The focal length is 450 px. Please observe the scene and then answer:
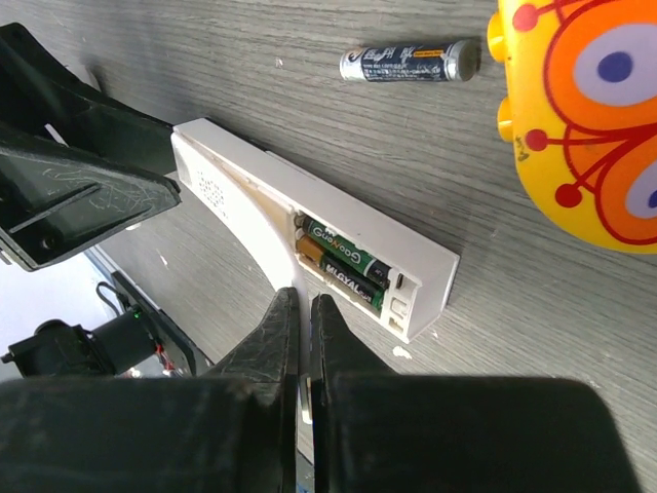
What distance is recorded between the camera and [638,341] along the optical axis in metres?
0.12

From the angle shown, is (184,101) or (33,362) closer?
(184,101)

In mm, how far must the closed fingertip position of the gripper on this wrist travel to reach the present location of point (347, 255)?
23

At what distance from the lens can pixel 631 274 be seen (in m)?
0.11

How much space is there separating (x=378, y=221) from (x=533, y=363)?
7.0cm

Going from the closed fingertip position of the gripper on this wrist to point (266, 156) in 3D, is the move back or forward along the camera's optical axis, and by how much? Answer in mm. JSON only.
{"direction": "forward", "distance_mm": 46}

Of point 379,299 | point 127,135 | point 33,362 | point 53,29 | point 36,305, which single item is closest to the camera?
point 379,299

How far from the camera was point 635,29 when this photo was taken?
0.07m

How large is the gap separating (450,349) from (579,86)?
12.0cm

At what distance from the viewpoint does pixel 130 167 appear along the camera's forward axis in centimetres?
20.2

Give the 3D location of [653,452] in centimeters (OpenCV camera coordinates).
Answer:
(9.4, 6.0, 12.9)

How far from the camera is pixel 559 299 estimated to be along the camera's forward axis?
13.0 centimetres

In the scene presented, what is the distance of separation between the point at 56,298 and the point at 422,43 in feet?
2.73

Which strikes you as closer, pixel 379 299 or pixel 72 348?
pixel 379 299

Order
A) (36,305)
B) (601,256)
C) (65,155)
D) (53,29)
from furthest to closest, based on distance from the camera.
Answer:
1. (36,305)
2. (53,29)
3. (65,155)
4. (601,256)

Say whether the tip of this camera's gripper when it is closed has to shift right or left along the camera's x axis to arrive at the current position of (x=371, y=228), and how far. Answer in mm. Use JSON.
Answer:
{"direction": "right", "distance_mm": 22}

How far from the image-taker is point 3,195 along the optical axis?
201 mm

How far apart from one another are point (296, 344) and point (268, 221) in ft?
0.26

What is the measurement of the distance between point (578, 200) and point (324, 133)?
107 mm

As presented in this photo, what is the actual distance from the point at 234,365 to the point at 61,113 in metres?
0.22

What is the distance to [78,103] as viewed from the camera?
0.759 feet

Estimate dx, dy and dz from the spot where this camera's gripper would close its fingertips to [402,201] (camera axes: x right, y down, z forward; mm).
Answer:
(33, -33, 9)

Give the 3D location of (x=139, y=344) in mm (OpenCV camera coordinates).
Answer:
(-222, 115, 513)

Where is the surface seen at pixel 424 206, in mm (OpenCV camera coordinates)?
(33, -13, 152)

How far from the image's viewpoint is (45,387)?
3.3 centimetres

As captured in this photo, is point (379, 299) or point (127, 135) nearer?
point (379, 299)

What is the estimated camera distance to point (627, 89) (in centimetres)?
6.9
